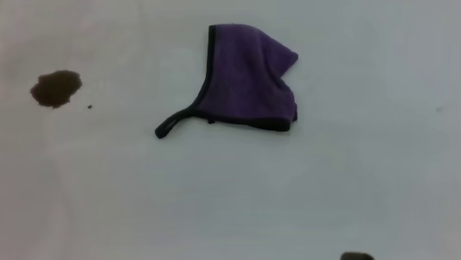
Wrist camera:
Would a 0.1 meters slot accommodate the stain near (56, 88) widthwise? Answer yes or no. yes
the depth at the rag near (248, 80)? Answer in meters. about 0.582 meters
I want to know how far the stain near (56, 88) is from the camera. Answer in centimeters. about 58.3 centimeters
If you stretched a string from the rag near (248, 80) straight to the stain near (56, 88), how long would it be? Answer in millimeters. about 211 millimeters
